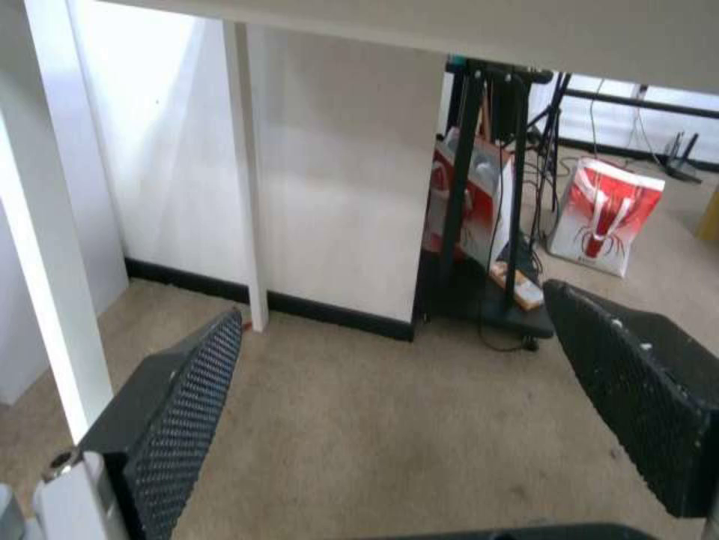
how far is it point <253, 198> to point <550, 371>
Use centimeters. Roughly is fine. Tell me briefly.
I'd say 90 centimetres.
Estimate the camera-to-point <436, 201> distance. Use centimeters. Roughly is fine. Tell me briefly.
118 centimetres or so.
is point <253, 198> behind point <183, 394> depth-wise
Yes
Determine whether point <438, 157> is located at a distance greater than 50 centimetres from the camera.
Yes
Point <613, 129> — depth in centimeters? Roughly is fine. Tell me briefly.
Looks like 263 centimetres.
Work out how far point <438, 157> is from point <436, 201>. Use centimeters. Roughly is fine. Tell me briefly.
Roughly 11 centimetres.
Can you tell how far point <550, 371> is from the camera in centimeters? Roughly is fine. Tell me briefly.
106 centimetres from the camera.
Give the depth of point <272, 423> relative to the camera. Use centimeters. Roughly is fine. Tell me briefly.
Its depth is about 84 centimetres.
